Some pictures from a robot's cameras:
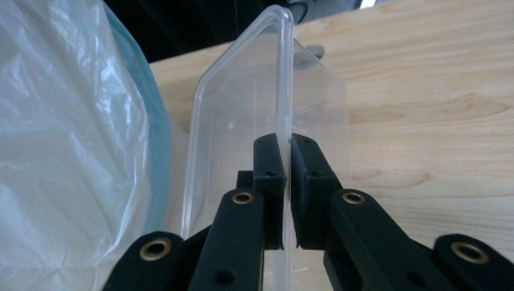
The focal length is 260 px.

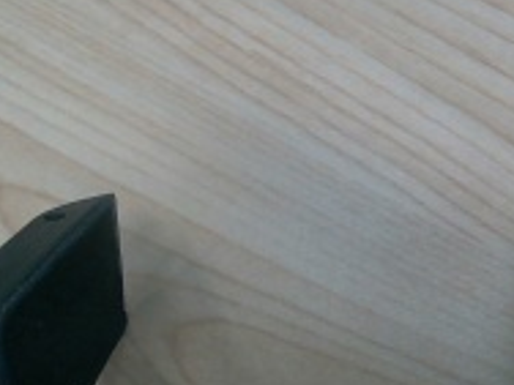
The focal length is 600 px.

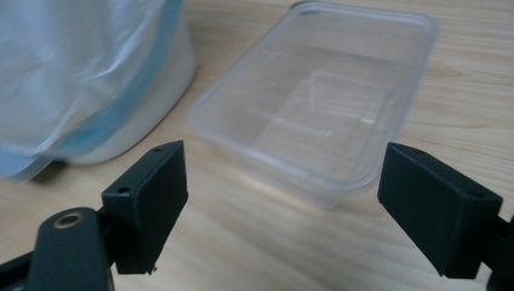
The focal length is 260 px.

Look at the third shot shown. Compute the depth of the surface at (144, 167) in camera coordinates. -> around 7.7cm
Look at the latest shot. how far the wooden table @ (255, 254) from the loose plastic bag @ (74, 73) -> around 16.3cm
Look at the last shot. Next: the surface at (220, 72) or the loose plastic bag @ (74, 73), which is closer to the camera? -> the loose plastic bag @ (74, 73)
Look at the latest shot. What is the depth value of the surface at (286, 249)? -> around 16.8cm
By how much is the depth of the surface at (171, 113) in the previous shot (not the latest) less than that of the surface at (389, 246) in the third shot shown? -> 3.4cm
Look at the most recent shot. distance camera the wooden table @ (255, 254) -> around 16.9cm
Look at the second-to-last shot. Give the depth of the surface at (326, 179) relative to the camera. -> around 11.7cm
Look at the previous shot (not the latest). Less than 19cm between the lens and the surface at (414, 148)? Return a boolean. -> true
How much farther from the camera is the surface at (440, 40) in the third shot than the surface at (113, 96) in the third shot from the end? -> 9.6cm
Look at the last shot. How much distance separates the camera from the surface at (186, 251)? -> around 17.6cm
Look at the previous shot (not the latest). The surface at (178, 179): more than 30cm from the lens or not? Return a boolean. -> false
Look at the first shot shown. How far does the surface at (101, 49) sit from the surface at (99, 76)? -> around 1.8cm
